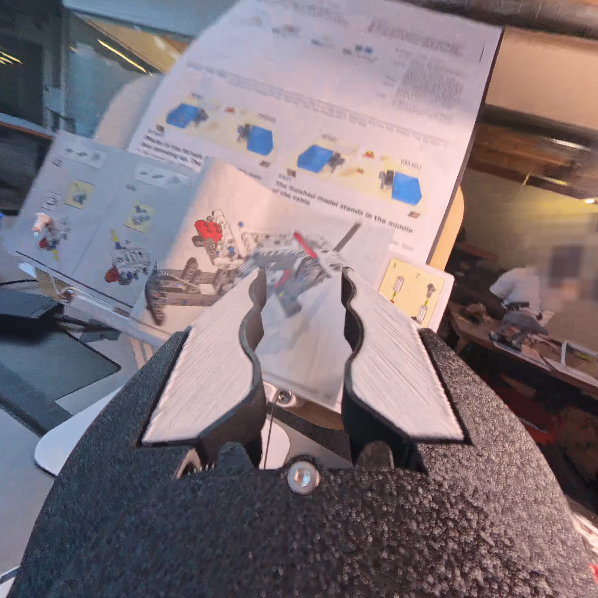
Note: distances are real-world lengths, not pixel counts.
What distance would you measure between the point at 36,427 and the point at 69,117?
6.62 meters

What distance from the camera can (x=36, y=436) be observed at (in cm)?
28.2

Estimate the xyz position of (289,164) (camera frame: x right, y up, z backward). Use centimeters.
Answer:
(-0.8, 11.5, -23.9)

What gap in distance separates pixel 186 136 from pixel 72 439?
12.47 inches

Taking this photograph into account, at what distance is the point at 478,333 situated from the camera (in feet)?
4.47

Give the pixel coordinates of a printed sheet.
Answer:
[315,92]

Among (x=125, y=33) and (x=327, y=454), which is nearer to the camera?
(x=327, y=454)

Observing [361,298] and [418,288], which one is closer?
[361,298]

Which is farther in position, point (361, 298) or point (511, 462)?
point (361, 298)

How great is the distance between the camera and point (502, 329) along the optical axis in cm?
135.3

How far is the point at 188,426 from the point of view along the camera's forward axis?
65 mm

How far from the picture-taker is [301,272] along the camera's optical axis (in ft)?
0.70

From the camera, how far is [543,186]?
2893mm

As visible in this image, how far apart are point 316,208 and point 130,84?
225 millimetres

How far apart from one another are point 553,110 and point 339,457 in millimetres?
3822

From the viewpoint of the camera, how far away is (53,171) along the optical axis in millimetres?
265

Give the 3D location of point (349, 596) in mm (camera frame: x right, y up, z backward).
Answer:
(7, -42, -39)

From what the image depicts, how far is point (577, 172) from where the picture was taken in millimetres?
2881
